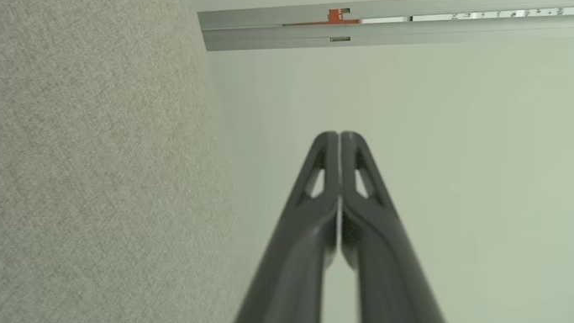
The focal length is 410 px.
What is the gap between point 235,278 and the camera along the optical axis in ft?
1.46

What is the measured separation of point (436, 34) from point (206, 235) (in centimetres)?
50.9

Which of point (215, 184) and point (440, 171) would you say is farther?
point (440, 171)

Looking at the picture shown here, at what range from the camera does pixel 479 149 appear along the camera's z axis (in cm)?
76.2

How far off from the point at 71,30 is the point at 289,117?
0.59 metres

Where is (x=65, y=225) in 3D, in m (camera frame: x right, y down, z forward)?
(-0.104, 0.030, 0.207)

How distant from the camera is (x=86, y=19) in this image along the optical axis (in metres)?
0.22

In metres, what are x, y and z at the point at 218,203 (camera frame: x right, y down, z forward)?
(-0.063, 0.038, 0.398)

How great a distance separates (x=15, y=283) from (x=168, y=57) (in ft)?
0.58

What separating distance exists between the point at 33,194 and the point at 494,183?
0.81m

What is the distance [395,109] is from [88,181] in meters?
0.61

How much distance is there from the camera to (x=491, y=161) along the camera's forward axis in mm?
773

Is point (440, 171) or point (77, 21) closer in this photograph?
point (77, 21)

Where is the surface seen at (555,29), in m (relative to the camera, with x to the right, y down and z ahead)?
(0.434, -0.213, 0.606)

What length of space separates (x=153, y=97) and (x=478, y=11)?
56.1cm

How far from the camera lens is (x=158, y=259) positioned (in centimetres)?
28.8

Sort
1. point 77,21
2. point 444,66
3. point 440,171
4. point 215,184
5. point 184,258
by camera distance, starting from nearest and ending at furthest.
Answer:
point 77,21
point 184,258
point 215,184
point 444,66
point 440,171

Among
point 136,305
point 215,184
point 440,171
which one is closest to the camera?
point 136,305

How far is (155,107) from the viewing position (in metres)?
0.28

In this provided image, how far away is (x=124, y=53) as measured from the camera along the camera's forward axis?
250 mm

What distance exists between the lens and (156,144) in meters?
0.29

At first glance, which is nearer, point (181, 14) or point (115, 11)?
point (115, 11)

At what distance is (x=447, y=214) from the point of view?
865mm
